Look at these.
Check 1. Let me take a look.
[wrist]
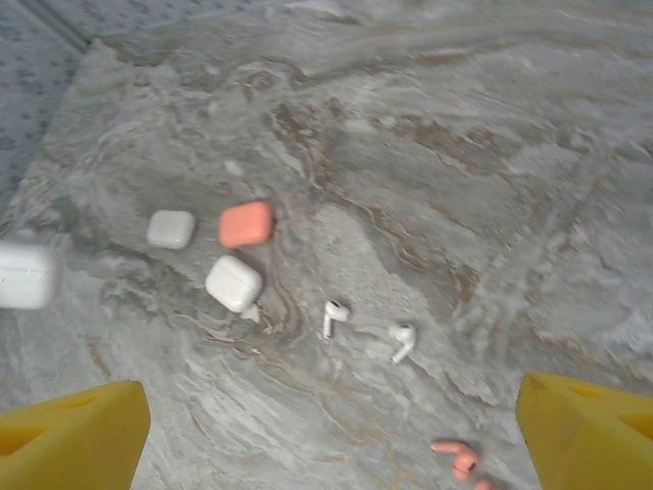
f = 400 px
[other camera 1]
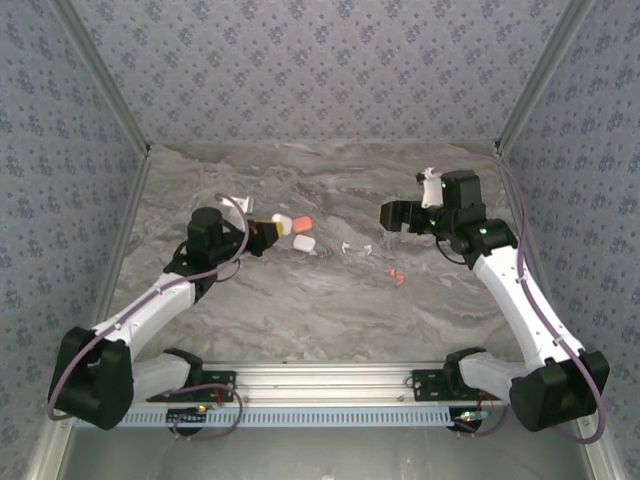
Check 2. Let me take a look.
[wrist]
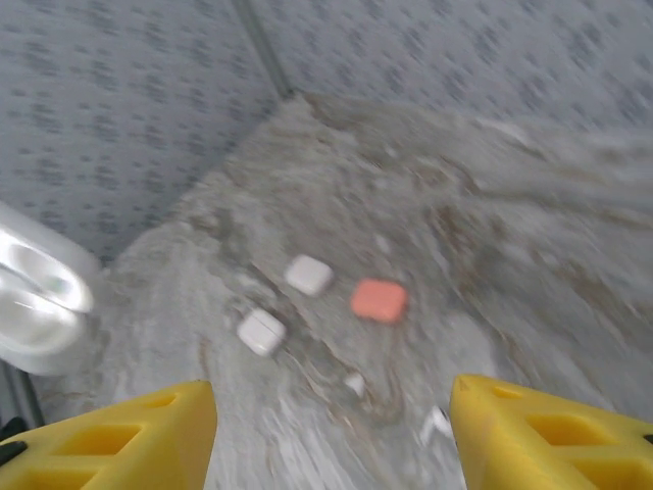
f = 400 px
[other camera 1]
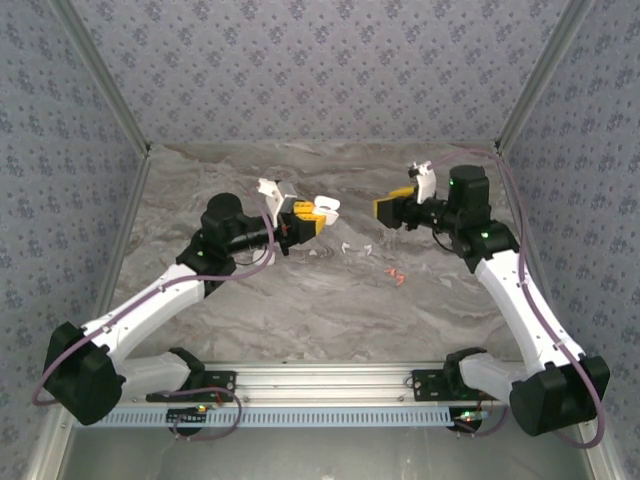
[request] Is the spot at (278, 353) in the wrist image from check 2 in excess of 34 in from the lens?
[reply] no
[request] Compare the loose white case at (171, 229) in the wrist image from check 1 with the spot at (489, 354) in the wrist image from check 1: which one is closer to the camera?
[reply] spot at (489, 354) in the wrist image from check 1
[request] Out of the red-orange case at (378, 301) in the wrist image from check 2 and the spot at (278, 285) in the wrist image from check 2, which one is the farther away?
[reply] spot at (278, 285) in the wrist image from check 2
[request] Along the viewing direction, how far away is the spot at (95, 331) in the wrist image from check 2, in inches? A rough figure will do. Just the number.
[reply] 24
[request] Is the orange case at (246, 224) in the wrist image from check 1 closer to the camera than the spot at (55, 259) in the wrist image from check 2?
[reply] no
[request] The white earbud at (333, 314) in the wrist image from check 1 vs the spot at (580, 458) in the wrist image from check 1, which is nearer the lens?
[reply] spot at (580, 458) in the wrist image from check 1
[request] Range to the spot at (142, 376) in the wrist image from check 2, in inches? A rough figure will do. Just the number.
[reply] 20
